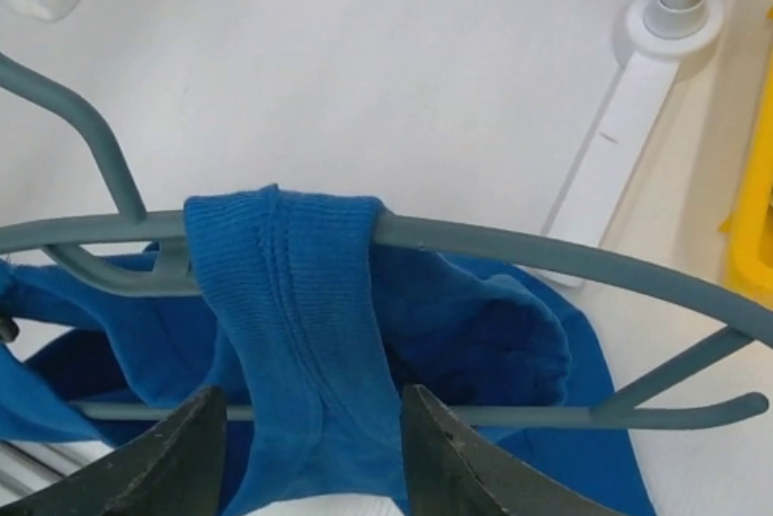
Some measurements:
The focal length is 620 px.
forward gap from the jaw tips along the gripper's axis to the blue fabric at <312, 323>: 0.8 inches
